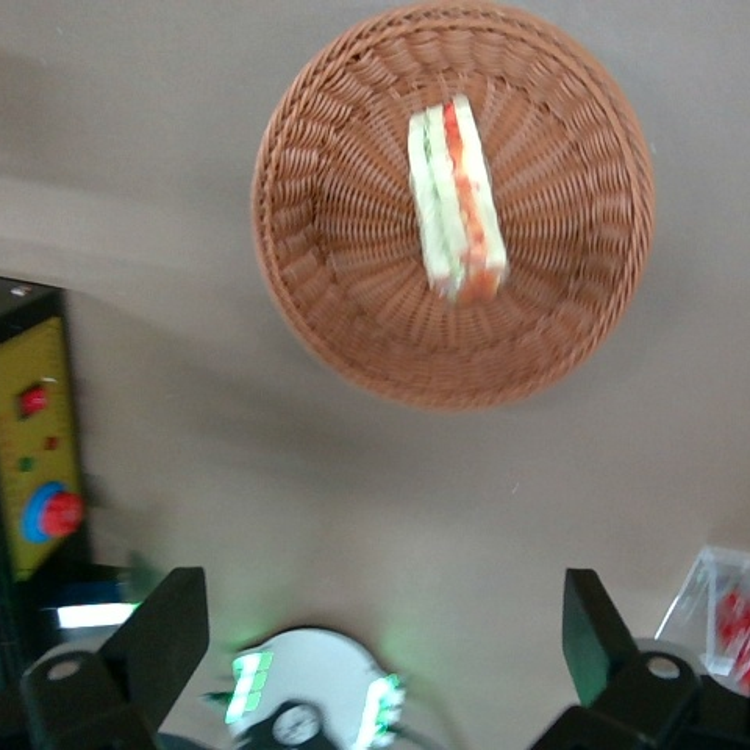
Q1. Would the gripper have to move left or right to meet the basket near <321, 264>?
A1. left

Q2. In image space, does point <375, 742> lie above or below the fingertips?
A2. below

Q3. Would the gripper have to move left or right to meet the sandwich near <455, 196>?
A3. right

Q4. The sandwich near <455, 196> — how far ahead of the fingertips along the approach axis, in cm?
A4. 26.0cm

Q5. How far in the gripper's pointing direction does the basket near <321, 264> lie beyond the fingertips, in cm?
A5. 35.7cm

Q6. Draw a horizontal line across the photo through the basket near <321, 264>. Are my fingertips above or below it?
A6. below

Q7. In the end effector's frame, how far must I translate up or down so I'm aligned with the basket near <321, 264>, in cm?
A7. 9.2cm up

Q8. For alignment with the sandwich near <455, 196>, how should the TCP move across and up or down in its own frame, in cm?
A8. 2.7cm right and 13.4cm up

